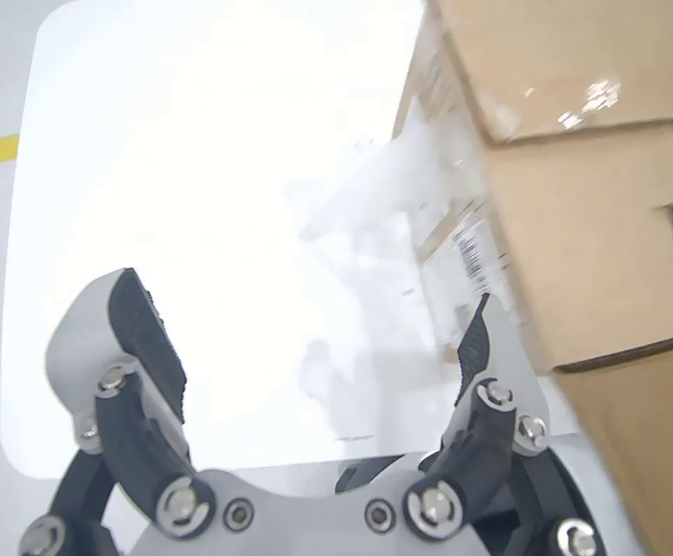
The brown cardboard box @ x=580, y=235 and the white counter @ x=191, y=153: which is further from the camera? The white counter
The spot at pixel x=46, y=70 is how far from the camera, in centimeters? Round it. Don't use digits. Thirty-seven centimetres
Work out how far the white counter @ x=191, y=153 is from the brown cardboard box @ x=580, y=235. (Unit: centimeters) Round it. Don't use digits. Thirty-six centimetres
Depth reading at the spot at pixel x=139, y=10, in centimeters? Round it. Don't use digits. Thirty-nine centimetres
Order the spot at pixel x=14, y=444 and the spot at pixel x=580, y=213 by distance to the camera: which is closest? The spot at pixel x=580, y=213
